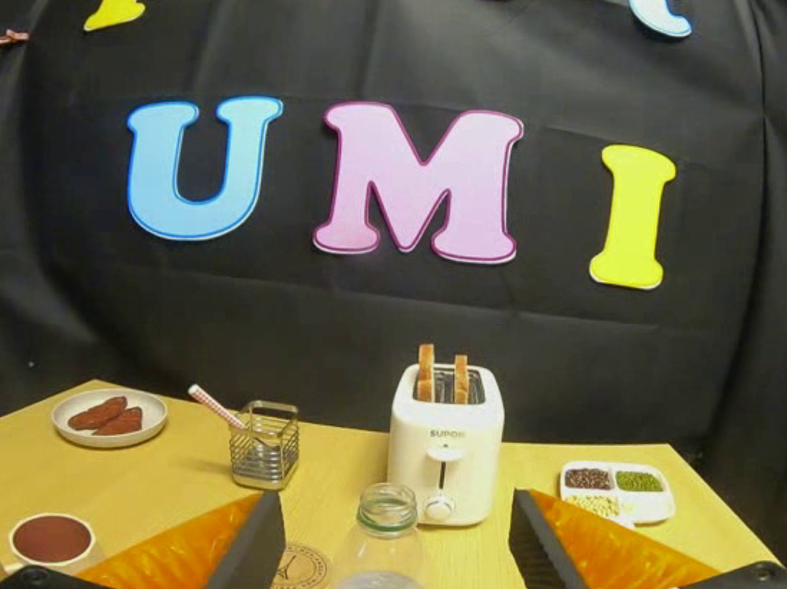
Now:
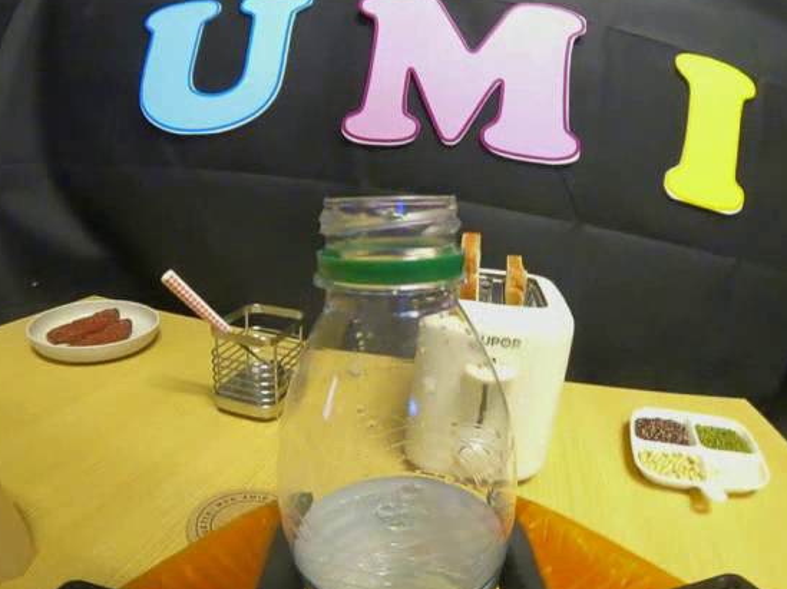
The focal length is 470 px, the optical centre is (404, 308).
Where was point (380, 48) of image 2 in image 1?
[344, 161]
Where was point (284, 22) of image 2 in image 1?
[258, 131]
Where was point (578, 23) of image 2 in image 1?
[516, 128]
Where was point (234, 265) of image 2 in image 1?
[224, 358]
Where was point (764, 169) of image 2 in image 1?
[682, 243]
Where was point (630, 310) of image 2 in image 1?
[562, 379]
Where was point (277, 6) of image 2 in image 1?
[250, 114]
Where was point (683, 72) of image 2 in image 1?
[608, 164]
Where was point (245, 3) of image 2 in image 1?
[221, 109]
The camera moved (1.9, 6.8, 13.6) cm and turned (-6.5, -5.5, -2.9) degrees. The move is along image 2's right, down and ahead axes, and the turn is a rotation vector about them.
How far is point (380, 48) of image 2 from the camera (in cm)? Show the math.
Match in image 1: (344, 161)
Lens distortion: too large to triangulate
Depth ≈ 60.2 cm
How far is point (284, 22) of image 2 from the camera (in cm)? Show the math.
Match in image 1: (258, 131)
Lens distortion: too large to triangulate
Depth ≈ 60.9 cm
